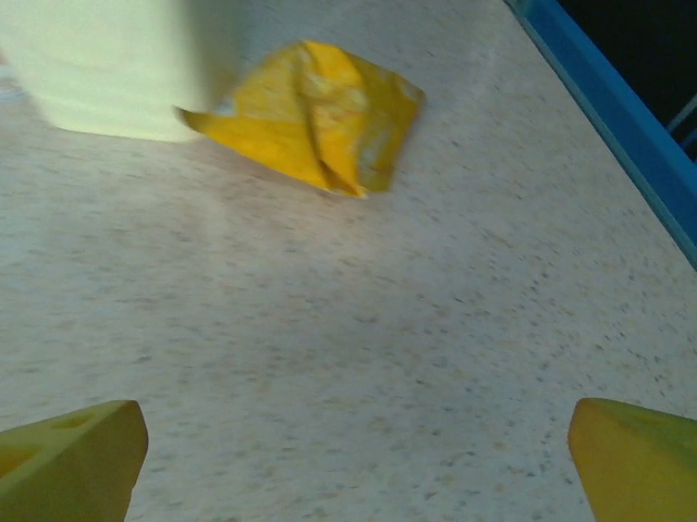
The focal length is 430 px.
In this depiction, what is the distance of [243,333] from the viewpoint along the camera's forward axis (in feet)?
0.693

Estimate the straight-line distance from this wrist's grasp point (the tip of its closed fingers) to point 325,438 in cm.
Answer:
10.6

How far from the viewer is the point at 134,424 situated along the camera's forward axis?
90 mm

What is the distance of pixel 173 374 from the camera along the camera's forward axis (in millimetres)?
198

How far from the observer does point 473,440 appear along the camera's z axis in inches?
7.62

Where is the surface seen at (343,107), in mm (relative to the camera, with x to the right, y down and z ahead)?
(-3, -83, 224)

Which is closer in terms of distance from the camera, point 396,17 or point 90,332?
point 90,332

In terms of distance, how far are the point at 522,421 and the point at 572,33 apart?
1.195 ft

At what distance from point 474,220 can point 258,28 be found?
0.793 ft

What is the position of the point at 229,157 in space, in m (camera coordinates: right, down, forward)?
(-0.077, -0.069, 0.272)

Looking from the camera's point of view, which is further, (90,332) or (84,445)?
(90,332)

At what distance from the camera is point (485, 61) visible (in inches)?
13.78

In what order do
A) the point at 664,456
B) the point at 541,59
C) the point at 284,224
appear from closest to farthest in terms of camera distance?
the point at 664,456
the point at 284,224
the point at 541,59

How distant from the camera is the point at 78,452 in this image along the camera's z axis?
0.240 ft

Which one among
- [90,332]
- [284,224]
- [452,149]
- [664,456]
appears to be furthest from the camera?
[452,149]

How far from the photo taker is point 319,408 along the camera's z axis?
0.196 meters

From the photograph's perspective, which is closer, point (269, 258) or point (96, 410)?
point (96, 410)

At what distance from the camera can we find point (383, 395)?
201mm

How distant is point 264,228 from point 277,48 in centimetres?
17.7

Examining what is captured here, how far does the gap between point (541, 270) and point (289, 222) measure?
0.149 metres

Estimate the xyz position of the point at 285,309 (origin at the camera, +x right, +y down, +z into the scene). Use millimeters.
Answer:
(-33, 23, 220)

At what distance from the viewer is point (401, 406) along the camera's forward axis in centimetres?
19.9

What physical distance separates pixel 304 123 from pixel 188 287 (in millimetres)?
105

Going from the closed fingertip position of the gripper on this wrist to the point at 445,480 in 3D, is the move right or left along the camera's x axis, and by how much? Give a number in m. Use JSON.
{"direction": "right", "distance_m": 0.040}

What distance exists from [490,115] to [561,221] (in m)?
0.100

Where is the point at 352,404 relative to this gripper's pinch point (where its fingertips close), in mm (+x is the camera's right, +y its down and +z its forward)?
(0, 30, 105)

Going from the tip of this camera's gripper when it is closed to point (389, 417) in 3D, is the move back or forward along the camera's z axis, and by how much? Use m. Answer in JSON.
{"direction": "forward", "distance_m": 0.103}
